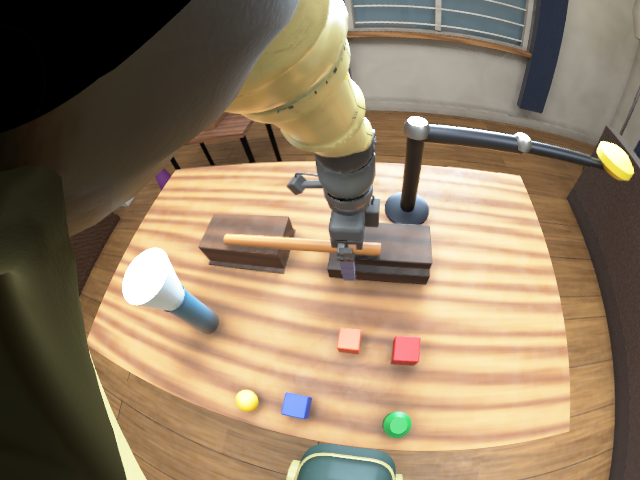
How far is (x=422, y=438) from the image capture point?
1.114 feet

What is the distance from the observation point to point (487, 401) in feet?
1.15

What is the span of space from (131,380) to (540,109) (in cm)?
392.3

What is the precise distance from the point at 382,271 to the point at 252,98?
0.45m

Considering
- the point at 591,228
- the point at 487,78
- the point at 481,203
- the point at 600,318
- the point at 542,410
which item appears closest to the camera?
the point at 542,410

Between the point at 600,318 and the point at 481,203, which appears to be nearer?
the point at 481,203

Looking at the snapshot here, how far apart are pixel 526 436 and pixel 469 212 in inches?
20.67

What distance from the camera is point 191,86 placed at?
2.0cm

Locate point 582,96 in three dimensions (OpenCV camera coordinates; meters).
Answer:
(2.725, -1.490, 1.496)

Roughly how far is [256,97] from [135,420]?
1783 millimetres

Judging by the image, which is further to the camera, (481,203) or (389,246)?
(481,203)

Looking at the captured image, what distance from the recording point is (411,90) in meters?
2.17

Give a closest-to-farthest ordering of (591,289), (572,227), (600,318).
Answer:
(600,318) < (591,289) < (572,227)

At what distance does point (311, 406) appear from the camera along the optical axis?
15.92 inches

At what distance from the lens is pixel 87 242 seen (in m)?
1.70

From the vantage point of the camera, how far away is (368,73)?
6.984 ft

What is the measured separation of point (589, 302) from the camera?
39.56 inches

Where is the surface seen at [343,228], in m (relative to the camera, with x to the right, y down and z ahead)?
(0.032, -0.016, 0.358)

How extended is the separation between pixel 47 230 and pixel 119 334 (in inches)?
29.95

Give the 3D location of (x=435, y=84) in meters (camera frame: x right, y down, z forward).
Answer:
(1.089, -1.466, 2.056)

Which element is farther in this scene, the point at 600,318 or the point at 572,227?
the point at 572,227

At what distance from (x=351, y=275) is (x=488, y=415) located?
36.8 cm

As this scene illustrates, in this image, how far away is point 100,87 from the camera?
1.1 centimetres
